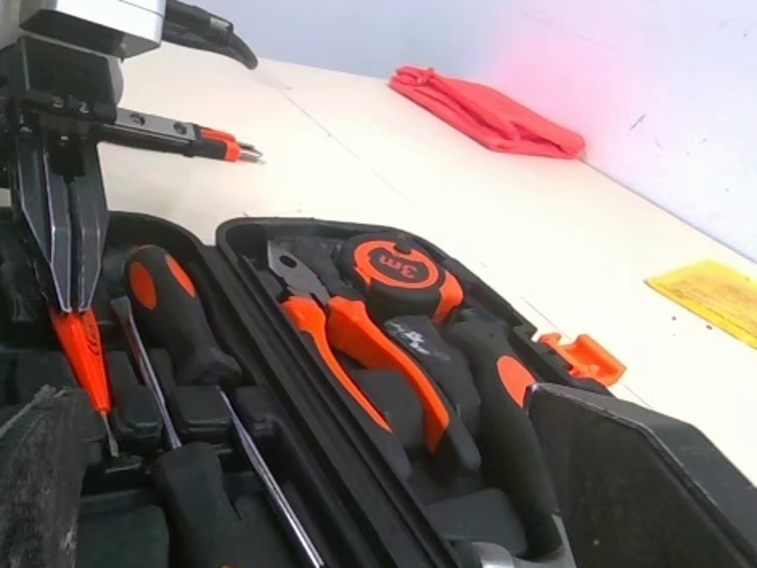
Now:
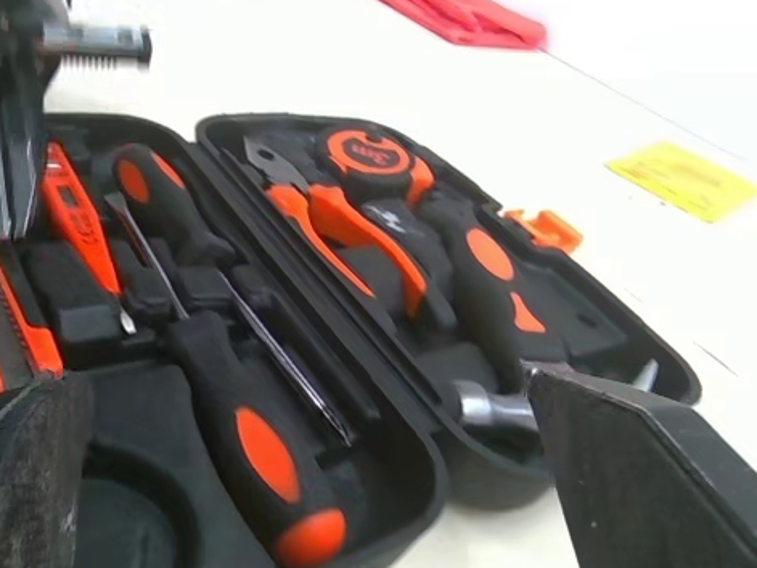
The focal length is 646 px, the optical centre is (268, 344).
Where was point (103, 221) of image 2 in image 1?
[104, 329]
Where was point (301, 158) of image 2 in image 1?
[325, 267]
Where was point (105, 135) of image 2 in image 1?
[120, 235]
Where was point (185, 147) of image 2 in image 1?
[202, 251]
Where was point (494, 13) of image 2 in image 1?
[533, 123]
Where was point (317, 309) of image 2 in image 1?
[324, 445]
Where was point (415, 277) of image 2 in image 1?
[437, 408]
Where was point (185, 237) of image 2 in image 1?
[189, 351]
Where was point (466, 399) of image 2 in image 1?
[488, 567]
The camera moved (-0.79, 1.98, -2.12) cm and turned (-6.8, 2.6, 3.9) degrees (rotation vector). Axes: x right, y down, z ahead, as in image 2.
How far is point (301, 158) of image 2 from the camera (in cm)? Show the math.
Same point in image 1: (325, 267)
Lens distortion: small
Corrected for the turn = (325, 267) rotated by (6.8, -2.6, -3.9) degrees = (288, 185)
Shift in y = 185 - 158 = 27 px
Pixels from centre = 185 - 344 = -159 px
Depth = (focal length × move down - pixels from centre × move ahead) / shift = (646 × 1.98 - (-159) × (-2.12)) / 27 = (1279.08 - 337.08) / 27 = 942 / 27 = 34.9 cm
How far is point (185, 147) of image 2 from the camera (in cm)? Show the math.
Same point in image 1: (202, 251)
Lens distortion: small
Corrected for the turn = (202, 251) rotated by (6.8, -2.6, -3.9) degrees = (161, 176)
Shift in y = 176 - 147 = 29 px
Pixels from centre = 176 - 344 = -168 px
Depth = (focal length × move down - pixels from centre × move ahead) / shift = (646 × 1.98 - (-168) × (-2.12)) / 29 = (1279.08 - 356.16) / 29 = 922.92 / 29 = 31.8 cm
